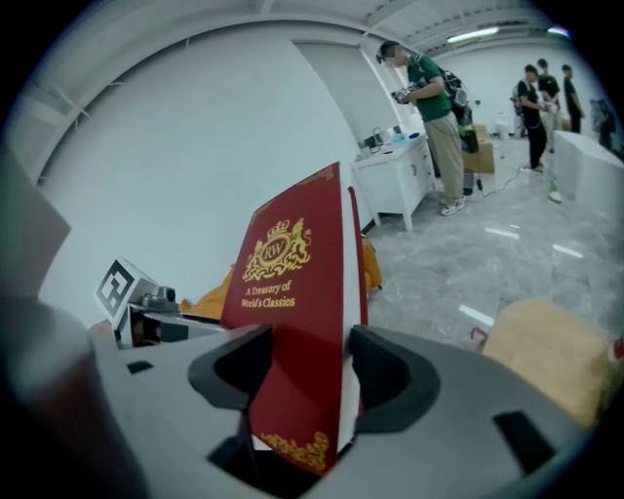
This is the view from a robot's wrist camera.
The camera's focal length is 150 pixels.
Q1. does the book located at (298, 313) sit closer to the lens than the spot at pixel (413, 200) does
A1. Yes

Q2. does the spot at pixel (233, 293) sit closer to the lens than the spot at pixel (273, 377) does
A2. No

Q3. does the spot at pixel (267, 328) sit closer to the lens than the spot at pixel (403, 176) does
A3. Yes

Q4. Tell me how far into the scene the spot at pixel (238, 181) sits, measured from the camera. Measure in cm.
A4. Roughly 96.6 centimeters.

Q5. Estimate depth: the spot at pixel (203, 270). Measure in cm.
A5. The depth is 99.4 centimeters.

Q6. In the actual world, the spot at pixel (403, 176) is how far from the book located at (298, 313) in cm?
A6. roughly 149.5 centimeters

